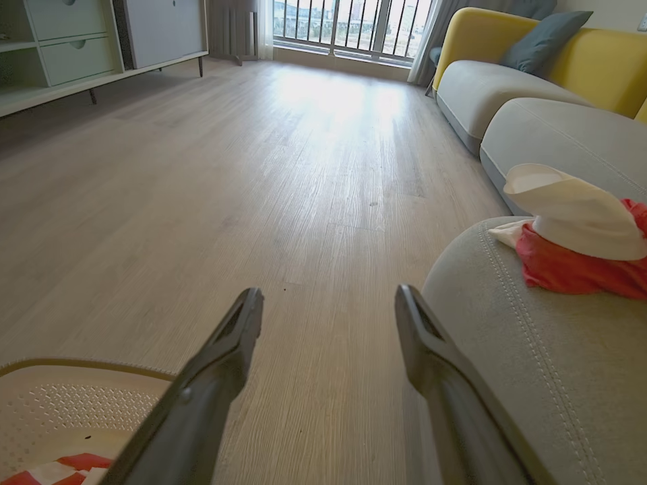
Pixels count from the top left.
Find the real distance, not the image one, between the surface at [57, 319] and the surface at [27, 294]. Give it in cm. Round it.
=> 12 cm
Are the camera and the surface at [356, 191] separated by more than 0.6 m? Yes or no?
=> yes
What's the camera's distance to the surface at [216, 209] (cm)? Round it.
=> 103 cm
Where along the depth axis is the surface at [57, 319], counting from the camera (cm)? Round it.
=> 65 cm
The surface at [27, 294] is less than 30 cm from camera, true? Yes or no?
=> no
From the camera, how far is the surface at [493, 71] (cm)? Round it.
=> 180 cm
